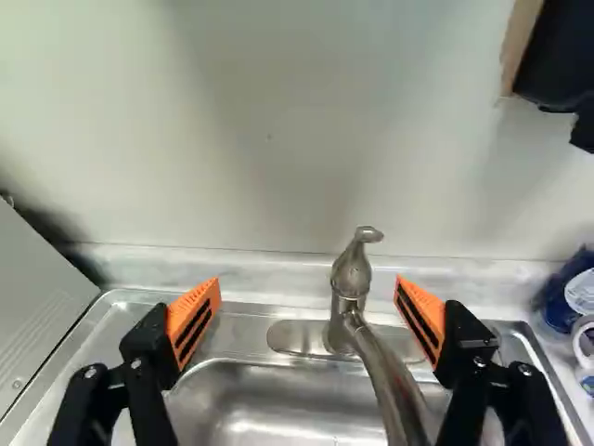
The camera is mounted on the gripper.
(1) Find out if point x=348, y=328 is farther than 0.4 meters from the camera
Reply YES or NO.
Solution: NO
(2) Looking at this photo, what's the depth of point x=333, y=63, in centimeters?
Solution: around 20.8 centimeters
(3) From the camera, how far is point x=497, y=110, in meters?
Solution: around 0.219 meters
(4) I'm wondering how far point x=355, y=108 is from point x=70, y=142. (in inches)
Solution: around 14.8 inches
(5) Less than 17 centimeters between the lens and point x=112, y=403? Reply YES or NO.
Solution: YES
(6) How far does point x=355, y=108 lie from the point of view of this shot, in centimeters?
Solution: around 23.2 centimeters
